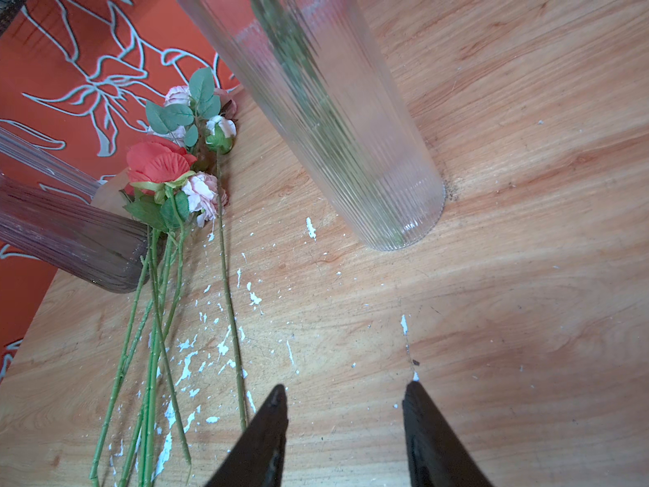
**Question:** Judging by the camera image, is 'the gripper is not to the left of the red bloom @ (157,161)' false or true?
**Answer:** True

**Question:** If I tell someone standing where the camera is to look left of the red bloom @ (157,161) to find the vase @ (300,52), is that correct advice?
**Answer:** No

**Question:** Sorting objects by depth in ascending order, with depth measured from the camera, which comes first, the red bloom @ (157,161) or the vase @ (300,52)?
**Answer:** The vase

